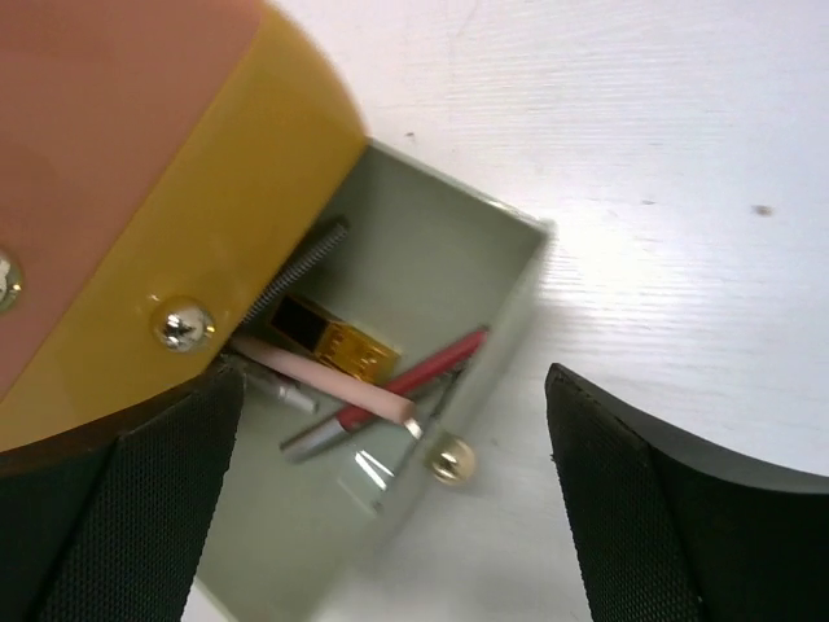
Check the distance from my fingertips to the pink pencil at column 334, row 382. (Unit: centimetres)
12.4 centimetres
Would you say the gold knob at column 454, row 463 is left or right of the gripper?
right
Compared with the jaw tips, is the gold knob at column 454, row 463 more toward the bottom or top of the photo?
bottom
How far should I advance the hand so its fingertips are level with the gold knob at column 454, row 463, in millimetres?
14 millimetres
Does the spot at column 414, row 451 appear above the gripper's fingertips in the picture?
no
